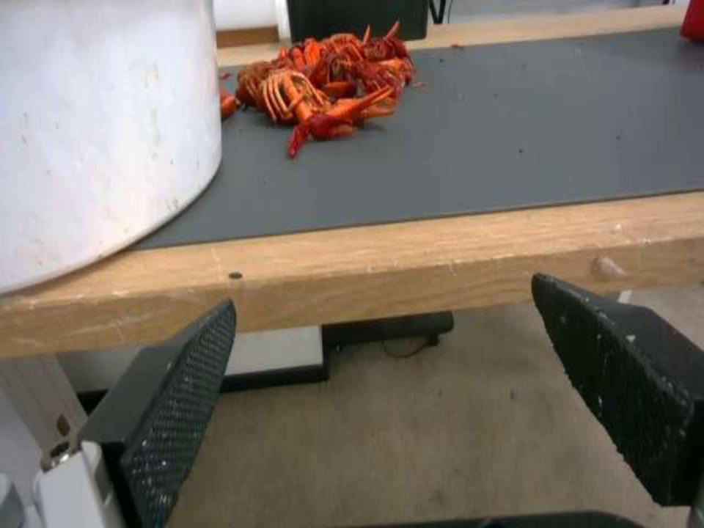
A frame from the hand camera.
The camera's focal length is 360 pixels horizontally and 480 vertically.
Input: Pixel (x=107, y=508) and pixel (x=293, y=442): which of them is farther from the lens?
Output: pixel (x=293, y=442)
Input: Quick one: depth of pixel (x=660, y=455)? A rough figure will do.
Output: 69 mm
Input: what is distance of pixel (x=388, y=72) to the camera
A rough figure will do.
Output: 324 mm
